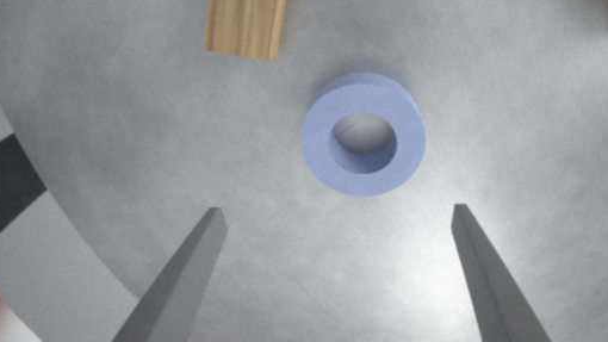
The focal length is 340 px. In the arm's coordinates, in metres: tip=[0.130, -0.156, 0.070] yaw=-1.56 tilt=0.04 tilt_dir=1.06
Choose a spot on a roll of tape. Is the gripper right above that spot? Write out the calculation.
Roll of tape: at (363, 167)
Going straight down, the gripper lands at: (349, 124)
Gap right in the picture ~ 0.007 m
Gap up in the picture ~ -0.017 m
Picture right, in the arm's axes = (cos(yaw), sin(yaw)) = (cos(-1.56), sin(-1.56)) = (0.011, -1.000)
Picture up, in the arm's axes = (-sin(yaw), cos(yaw)) = (1.000, 0.011)
Move = gap right * picture right + gap up * picture up = 0.007 * (0.011, -1.000) + (-0.017) * (1.000, 0.011) = (-0.017, -0.007) m
New position = tip + move = (0.130, -0.156) + (-0.017, -0.007) = (0.113, -0.163) m
Distance to move = sqrt((-0.017)**2 + (-0.007)**2) = 0.018 m
Lined up (within 0.02 m)? 0.018 < 0.02, so yes
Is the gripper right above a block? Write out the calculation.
Block: at (246, 2)
Going straight down, the gripper lands at: (349, 124)
Gap right in the picture ~ -0.041 m
Gap up in the picture ~ 0.065 m
Picture right, in the arm's axes = (cos(yaw), sin(yaw)) = (cos(-1.56), sin(-1.56)) = (0.011, -1.000)
Picture up, in the arm's axes = (-sin(yaw), cos(yaw)) = (1.000, 0.011)
Move = gap right * picture right + gap up * picture up = -0.041 * (0.011, -1.000) + 0.065 * (1.000, 0.011) = (0.065, 0.042) m
New position = tip + move = (0.130, -0.156) + (0.065, 0.042) = (0.195, -0.114) m
Distance to move = sqrt(0.065**2 + 0.042**2) = 0.077 m
Lined up (within 0.02 m)? 0.077 >= 0.02, so no
